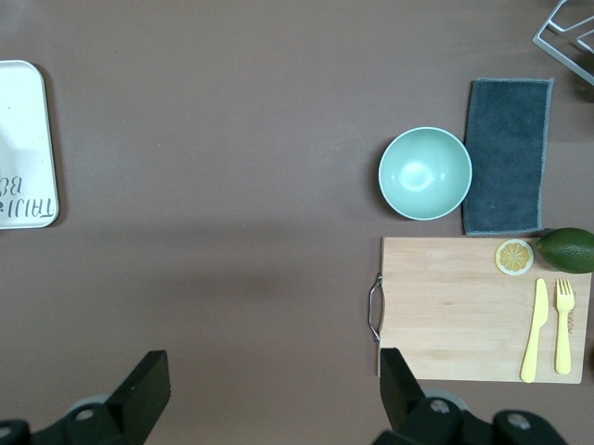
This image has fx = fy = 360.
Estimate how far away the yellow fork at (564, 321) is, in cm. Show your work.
Real size ≈ 15.7 cm
Opposite edges: (564, 374), (565, 279)
Apparent size = √((565 - 564)² + (374 - 279)²) = 95 px
Depth = focal length × real size / apparent size = 360 × 15.7 / 95 = 59.5 cm
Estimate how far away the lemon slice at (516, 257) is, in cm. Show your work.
Real size ≈ 5.8 cm
Opposite edges: (496, 257), (533, 257)
Apparent size = 533 - 496 = 37 px
Depth = focal length × real size / apparent size = 360 × 5.8 / 37 = 56.4 cm
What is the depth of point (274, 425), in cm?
62.3
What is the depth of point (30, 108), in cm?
57.7
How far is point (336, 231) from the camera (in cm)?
58.3
